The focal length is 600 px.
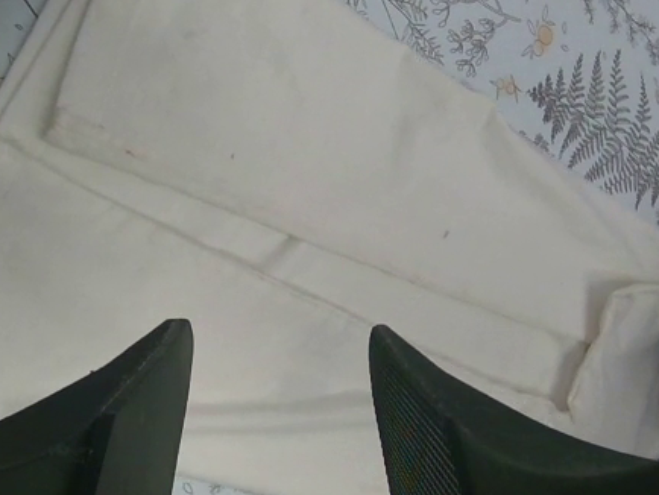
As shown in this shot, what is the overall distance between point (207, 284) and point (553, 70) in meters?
0.26

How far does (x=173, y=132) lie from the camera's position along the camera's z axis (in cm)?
27.6

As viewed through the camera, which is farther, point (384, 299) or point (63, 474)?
point (384, 299)

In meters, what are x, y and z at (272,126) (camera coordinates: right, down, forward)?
(-0.029, -0.061, 0.301)

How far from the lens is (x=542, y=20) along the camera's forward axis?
15.11 inches

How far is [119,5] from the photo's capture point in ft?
0.84

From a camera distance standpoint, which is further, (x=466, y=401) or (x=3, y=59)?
(x=3, y=59)

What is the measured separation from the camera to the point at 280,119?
0.992 ft

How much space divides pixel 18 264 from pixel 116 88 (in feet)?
0.29

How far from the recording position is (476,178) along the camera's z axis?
14.66 inches

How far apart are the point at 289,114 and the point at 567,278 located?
0.782ft

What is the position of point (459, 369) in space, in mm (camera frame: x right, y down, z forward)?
(82, 78, 385)

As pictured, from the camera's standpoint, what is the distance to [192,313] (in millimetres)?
291

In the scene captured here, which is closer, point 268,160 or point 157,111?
point 157,111

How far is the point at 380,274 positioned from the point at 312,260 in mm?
46

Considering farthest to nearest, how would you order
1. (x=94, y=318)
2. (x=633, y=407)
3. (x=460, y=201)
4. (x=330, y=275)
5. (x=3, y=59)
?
(x=633, y=407) → (x=460, y=201) → (x=330, y=275) → (x=94, y=318) → (x=3, y=59)

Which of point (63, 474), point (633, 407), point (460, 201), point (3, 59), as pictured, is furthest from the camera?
point (633, 407)

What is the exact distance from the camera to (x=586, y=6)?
40.2 cm

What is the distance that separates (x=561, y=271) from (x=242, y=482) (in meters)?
0.26

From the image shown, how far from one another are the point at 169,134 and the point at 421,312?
0.598ft

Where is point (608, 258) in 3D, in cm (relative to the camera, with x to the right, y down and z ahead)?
(20.1, 0.9, 44.6)

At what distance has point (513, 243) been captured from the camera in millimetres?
395

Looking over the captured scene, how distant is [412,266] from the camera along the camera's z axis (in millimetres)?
356
